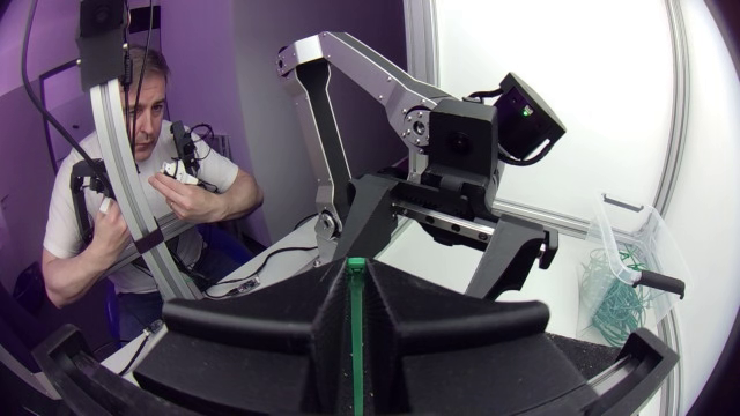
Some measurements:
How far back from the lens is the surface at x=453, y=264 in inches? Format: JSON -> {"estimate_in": 19.6}
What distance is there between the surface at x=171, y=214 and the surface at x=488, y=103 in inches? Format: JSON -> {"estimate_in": 34.5}
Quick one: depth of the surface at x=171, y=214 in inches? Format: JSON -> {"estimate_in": 22.6}
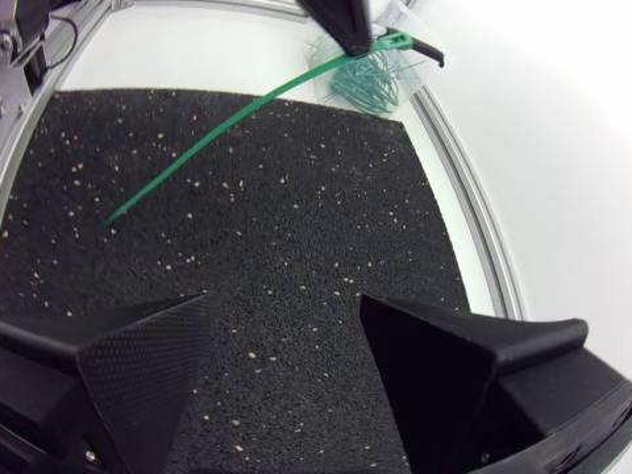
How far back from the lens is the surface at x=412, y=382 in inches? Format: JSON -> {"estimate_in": 2.7}
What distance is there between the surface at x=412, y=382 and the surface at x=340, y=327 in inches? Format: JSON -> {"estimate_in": 9.3}
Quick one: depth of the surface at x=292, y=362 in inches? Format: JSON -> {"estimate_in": 10.4}
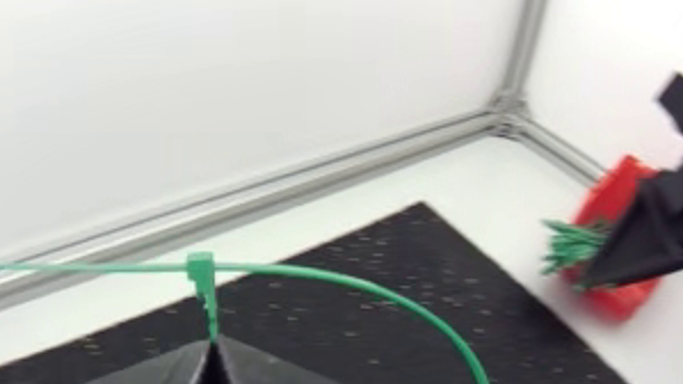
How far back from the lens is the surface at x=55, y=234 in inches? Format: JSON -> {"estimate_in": 19.5}
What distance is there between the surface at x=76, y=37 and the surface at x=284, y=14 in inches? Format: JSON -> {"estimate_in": 9.2}
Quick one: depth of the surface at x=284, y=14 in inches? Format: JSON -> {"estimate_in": 21.7}
